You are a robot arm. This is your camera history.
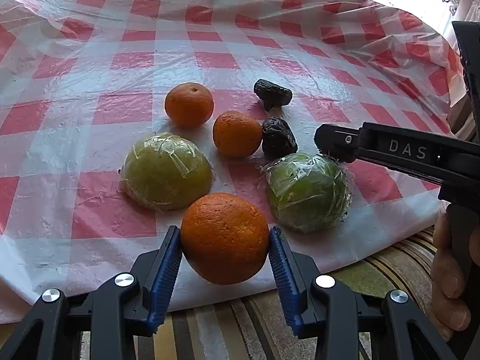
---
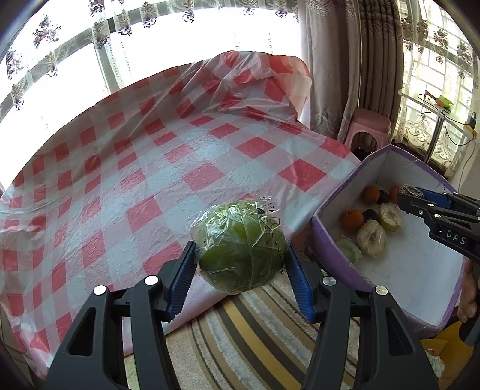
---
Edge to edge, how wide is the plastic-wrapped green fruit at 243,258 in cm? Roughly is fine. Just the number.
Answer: 5
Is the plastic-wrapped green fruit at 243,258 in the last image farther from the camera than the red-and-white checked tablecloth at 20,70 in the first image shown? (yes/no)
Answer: No.
